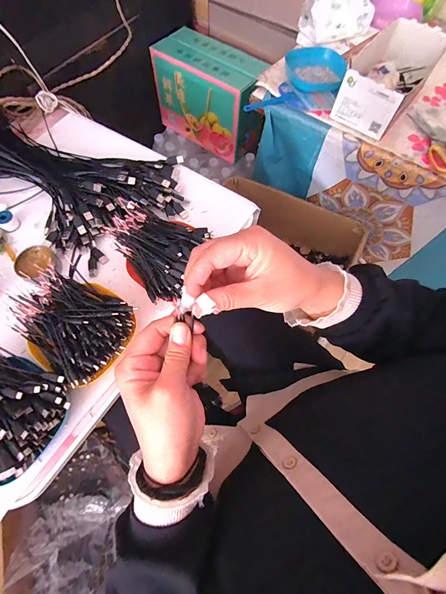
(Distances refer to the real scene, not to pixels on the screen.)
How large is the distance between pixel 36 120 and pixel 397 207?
83.2 centimetres

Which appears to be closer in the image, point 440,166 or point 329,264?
point 329,264

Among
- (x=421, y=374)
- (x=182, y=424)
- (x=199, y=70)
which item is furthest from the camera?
(x=199, y=70)

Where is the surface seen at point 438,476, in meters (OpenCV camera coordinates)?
(0.178, 0.149, 0.241)

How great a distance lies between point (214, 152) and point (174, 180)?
51.3 cm

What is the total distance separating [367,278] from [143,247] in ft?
1.024

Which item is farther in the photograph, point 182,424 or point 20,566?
point 20,566

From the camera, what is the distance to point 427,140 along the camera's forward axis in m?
0.608

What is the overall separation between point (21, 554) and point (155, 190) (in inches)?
27.78

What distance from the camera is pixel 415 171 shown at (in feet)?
1.942

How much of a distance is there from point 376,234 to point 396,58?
0.401 metres

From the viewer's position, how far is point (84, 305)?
416mm

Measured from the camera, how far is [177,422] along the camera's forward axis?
219 millimetres

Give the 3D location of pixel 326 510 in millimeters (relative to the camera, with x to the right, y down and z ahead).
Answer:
(75, 156, 213)

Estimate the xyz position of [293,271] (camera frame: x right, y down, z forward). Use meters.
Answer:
(0.059, -0.022, 0.245)

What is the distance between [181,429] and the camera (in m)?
0.220

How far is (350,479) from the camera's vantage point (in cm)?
27.2

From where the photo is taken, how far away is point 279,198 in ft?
2.802

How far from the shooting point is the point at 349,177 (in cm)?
67.8

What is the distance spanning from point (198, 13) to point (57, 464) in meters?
1.182

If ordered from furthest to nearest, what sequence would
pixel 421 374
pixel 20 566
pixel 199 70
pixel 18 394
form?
pixel 199 70 > pixel 20 566 > pixel 18 394 > pixel 421 374

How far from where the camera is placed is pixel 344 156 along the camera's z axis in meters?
0.645
